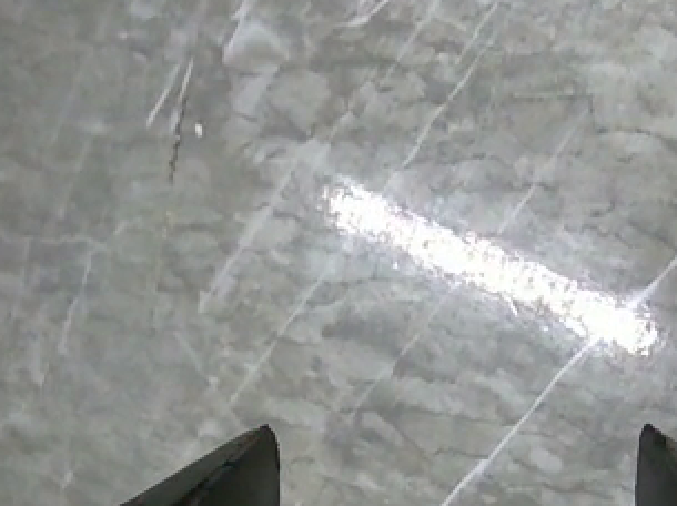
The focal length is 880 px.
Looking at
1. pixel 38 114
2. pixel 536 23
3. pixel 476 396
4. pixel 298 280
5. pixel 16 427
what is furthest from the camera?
pixel 16 427

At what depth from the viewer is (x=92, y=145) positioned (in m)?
0.325

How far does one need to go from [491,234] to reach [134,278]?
5.60 inches

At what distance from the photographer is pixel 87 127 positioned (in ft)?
1.068

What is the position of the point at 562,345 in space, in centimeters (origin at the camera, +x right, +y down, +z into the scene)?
(6.0, 2.5, 22.9)

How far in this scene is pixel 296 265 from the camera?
0.916 ft

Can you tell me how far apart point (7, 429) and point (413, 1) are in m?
0.254

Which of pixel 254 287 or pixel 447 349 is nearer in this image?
pixel 447 349

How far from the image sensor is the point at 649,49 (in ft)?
0.675

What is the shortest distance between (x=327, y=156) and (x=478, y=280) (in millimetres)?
60

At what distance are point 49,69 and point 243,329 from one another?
0.386ft

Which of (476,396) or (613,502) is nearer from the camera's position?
(613,502)

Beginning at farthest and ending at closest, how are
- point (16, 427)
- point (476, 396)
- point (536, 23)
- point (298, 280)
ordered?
point (16, 427)
point (298, 280)
point (476, 396)
point (536, 23)

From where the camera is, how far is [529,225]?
0.755 feet

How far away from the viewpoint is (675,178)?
0.205 meters

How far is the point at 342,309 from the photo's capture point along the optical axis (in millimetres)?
270

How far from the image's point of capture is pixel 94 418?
34.8 cm

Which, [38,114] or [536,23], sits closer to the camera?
[536,23]

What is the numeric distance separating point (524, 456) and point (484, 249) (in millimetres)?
60

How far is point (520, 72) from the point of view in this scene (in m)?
0.227

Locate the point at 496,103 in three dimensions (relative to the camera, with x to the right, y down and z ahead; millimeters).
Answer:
(42, -39, 232)

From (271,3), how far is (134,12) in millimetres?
56

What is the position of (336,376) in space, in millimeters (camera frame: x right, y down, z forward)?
(0, 39, 276)
